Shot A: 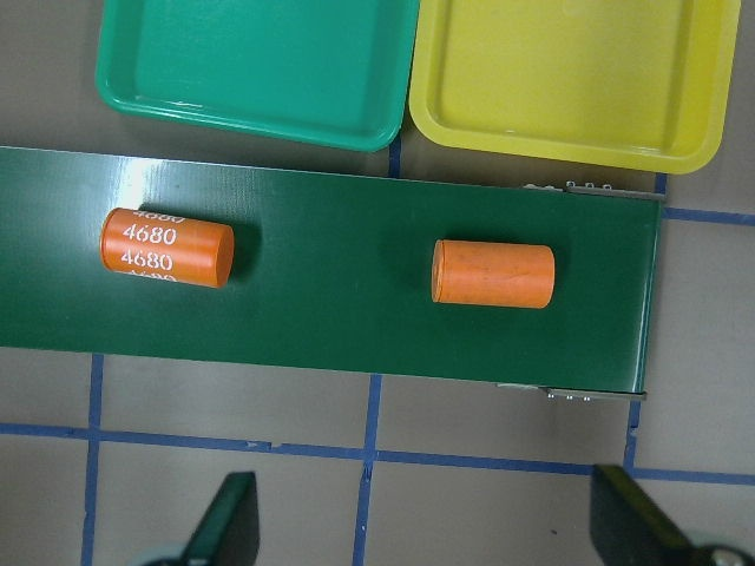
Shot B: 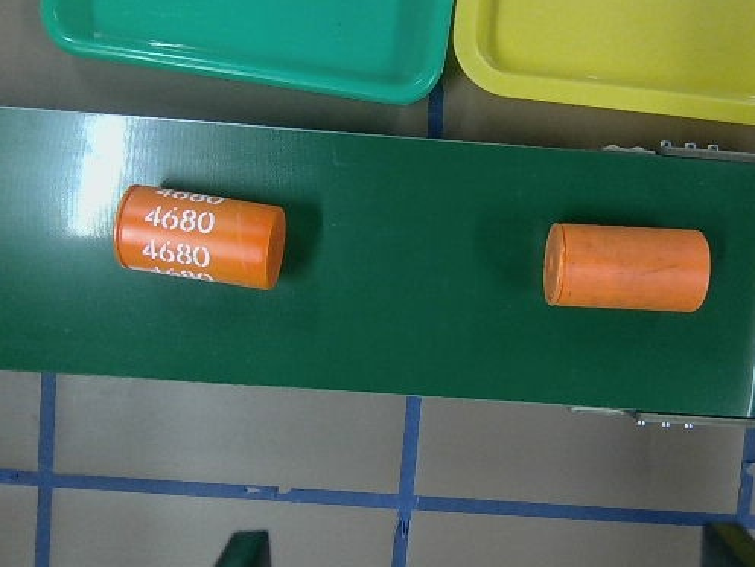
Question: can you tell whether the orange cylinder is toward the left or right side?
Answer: Left.

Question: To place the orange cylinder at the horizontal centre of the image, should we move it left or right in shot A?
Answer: Right.

